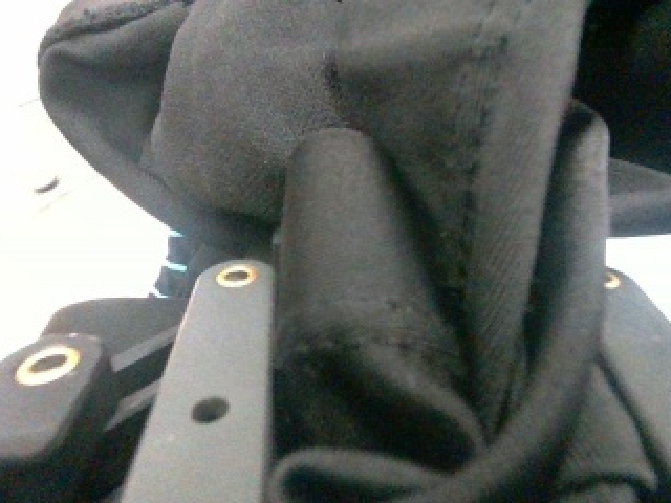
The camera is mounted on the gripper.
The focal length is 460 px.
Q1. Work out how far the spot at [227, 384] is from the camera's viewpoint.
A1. 0.06 metres.

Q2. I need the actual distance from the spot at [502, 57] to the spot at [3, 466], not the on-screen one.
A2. 0.08 metres.

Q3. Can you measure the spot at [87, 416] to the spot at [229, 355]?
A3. 0.02 metres.

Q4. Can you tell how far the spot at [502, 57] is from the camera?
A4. 0.07 metres.

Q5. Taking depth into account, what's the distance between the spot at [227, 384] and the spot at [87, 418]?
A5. 0.02 metres.

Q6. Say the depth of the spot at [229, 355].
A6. 0.07 metres.

